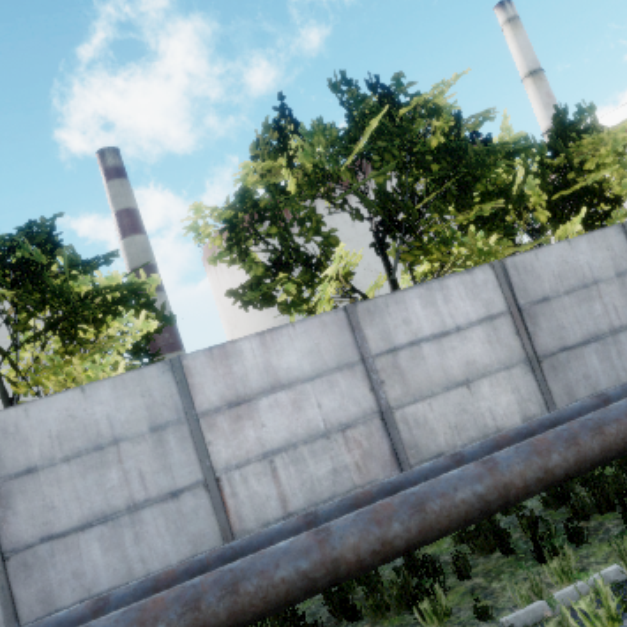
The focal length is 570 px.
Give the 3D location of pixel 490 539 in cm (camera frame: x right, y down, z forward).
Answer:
(221, 283, 713)

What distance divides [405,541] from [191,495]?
367cm

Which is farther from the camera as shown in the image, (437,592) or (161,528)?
(161,528)

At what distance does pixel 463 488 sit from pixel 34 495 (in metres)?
5.72

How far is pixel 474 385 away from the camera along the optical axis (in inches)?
378

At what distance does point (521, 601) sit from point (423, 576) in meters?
1.36

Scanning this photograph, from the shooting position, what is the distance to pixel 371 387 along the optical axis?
361 inches

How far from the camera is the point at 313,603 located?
7.52m

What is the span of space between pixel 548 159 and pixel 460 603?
12.1 metres

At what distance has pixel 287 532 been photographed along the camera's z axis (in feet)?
21.3

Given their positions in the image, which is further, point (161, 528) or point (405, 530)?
point (161, 528)

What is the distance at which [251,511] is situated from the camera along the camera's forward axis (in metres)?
8.39

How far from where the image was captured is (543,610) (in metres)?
5.23

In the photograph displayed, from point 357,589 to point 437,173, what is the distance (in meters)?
8.15

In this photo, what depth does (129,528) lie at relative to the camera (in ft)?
26.2

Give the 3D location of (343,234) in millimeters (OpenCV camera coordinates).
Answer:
(4235, -11153, 79210)

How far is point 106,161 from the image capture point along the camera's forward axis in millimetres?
69637

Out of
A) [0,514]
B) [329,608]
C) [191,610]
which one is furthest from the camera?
[0,514]

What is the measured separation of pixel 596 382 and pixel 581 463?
13.9ft

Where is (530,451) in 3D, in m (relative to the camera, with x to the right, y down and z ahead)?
(2.44, 1.55, 6.37)

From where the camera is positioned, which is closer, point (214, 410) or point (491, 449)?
point (491, 449)

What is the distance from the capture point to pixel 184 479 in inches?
325

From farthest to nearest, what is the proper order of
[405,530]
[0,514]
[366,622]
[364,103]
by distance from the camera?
[364,103] > [0,514] > [366,622] > [405,530]
